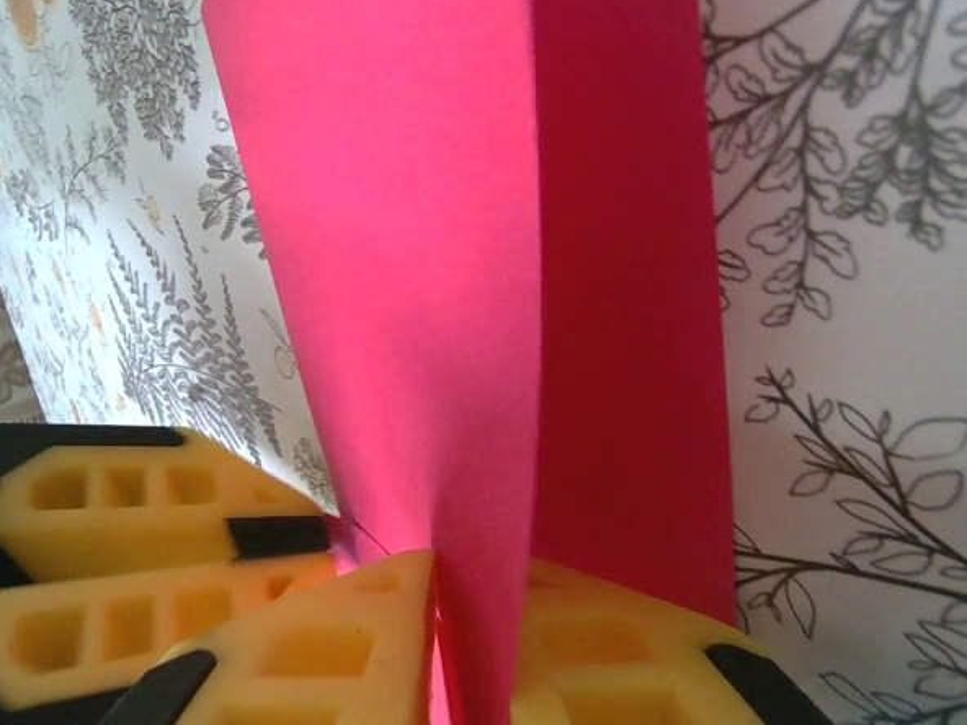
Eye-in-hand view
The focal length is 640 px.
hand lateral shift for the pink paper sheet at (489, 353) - right by 4 mm
